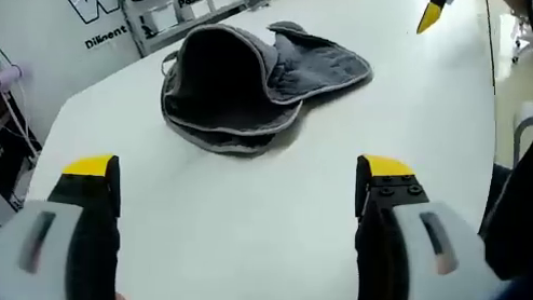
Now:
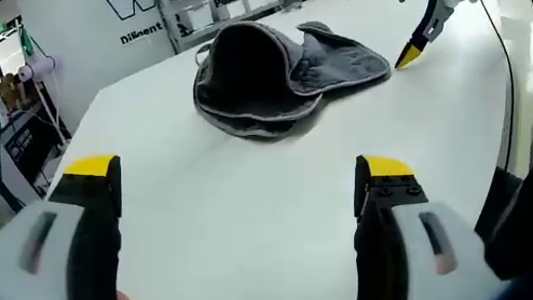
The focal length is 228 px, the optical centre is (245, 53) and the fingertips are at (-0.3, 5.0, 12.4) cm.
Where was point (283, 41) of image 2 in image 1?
[257, 45]
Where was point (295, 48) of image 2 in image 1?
[269, 51]
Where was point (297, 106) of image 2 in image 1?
[276, 116]
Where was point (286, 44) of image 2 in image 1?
[261, 48]
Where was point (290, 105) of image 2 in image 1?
[268, 115]
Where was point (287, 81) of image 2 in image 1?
[264, 89]
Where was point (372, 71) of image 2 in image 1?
[353, 73]
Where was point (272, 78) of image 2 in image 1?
[247, 86]
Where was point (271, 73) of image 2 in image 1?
[246, 81]
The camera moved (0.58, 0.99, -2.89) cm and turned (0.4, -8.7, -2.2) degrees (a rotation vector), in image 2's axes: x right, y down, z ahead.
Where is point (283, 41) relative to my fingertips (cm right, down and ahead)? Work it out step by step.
Same point in image 1: (257, 45)
Lens distortion: too large to triangulate
Depth ≈ 30.1 cm
Right of the camera = (x - centre x) × depth / focal length = (283 - 245) × 30.1 / 228 = 5.0 cm
Down from the camera = (y - centre y) × depth / focal length = (41 - 53) × 30.1 / 228 = -1.6 cm
Offset = (right, down, depth) - fingertips = (5.0, -1.6, 30.1) - (-0.3, 5.0, 12.4) = (5.3, -6.6, 17.7) cm
Between the fingers? no
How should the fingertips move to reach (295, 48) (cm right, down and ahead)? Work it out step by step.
Same point in image 1: (269, 51)
Lens distortion: too large to triangulate
Depth ≈ 33.8 cm
Right of the camera ≈ 7.5 cm
Down from the camera ≈ -0.9 cm
Offset = (right, down, depth) - fingertips = (7.5, -0.9, 33.8) - (-0.3, 5.0, 12.4) = (7.8, -5.9, 21.4) cm
Between the fingers? no
